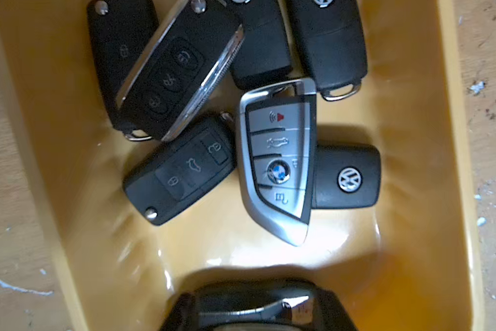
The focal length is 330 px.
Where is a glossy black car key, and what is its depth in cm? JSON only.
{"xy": [191, 163], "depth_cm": 17.1}
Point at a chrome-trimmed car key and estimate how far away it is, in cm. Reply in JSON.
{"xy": [181, 66], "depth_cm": 15.6}
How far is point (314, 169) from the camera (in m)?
0.162
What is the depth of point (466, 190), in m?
0.128
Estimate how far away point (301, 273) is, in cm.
20.0
